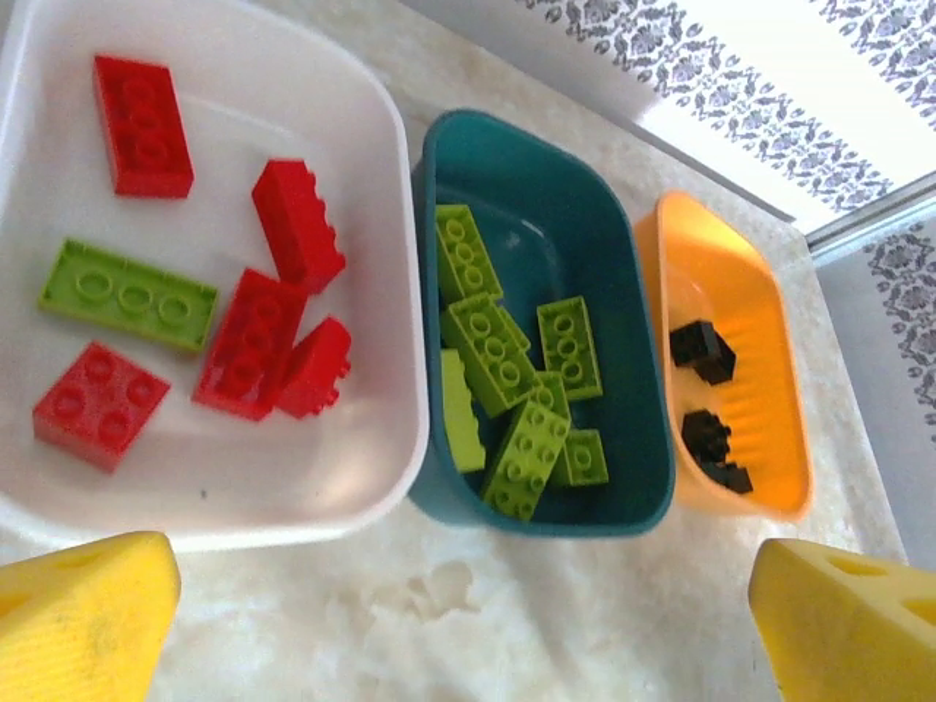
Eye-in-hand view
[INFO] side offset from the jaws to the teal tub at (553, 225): 0.066 meters right.
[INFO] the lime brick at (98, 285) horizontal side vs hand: Left.
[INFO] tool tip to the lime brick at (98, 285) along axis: 0.159 meters.
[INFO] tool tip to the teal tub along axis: 0.349 meters.
